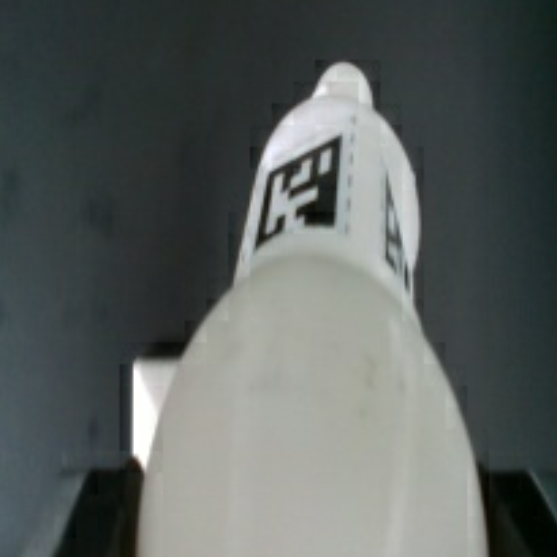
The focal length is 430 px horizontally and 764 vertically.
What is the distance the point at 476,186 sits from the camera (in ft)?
0.761

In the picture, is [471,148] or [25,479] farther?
[471,148]

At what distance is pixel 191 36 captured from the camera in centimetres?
21.5

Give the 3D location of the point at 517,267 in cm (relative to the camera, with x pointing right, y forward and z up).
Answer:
(13.0, 23.4, 0.3)

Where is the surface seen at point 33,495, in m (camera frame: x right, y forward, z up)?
(-0.116, 0.205, -0.058)

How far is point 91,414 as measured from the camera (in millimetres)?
208

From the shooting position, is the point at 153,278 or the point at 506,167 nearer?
the point at 153,278

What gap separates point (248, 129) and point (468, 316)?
129 mm

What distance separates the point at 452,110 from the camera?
0.231 metres

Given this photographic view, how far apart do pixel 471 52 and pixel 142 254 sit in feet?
0.600

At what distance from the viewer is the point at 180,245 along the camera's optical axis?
0.213 m

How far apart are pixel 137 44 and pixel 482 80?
18.1 centimetres

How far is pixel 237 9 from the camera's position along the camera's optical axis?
21.8cm

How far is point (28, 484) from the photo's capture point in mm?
204

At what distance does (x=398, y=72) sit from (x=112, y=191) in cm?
15.0

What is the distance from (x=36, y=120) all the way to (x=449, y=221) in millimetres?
210

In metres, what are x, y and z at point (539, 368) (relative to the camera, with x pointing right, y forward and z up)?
(0.142, 0.235, -0.027)

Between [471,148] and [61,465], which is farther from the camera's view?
[471,148]

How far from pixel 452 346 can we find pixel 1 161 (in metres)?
0.231

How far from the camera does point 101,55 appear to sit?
210mm

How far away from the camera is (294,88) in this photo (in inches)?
8.70
